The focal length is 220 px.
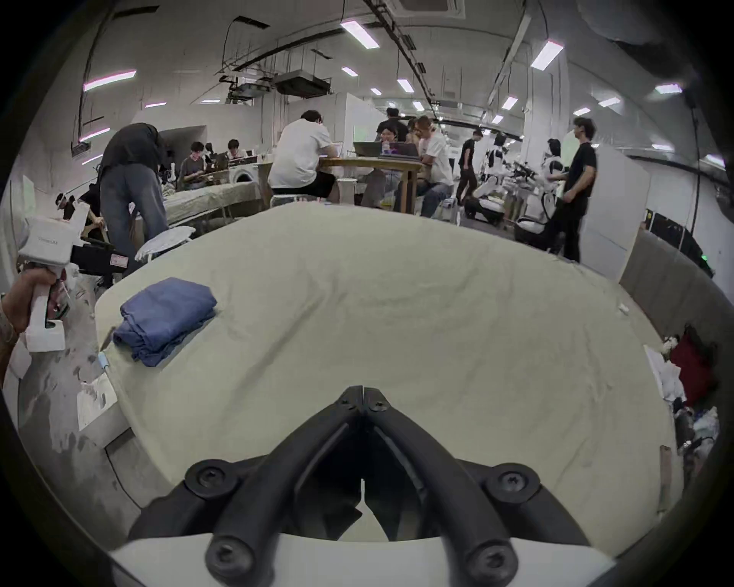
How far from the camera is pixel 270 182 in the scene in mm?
1534

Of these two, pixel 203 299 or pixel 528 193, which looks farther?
pixel 528 193

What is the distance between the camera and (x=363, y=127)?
19.096ft

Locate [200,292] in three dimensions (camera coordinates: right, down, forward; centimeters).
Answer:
(-30.3, -0.2, 32.2)

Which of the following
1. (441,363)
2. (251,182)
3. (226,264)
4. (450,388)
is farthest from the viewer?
(251,182)

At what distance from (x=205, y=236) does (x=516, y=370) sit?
107.0cm

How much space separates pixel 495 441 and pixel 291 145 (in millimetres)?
1981

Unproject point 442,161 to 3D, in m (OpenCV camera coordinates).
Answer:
(0.765, -1.330, 1.849)

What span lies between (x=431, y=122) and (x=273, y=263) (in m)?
2.16

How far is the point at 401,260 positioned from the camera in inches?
22.41

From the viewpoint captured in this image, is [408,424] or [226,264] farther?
[226,264]

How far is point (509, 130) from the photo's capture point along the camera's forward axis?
4475mm

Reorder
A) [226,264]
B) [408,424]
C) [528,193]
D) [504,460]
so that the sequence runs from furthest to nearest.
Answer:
1. [528,193]
2. [226,264]
3. [504,460]
4. [408,424]

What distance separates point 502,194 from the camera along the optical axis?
2.96 m

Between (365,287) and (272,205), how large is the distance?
159.2cm

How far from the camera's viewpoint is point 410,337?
1.097ft

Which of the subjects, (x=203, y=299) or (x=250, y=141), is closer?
(x=203, y=299)

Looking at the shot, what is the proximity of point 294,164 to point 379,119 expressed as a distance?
710.2 centimetres

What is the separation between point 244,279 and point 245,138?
7.59 meters

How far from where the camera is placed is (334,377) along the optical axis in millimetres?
268

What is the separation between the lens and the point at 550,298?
457mm

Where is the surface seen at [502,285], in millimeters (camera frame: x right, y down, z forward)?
(349, -21, 493)

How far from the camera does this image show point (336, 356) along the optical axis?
295 mm
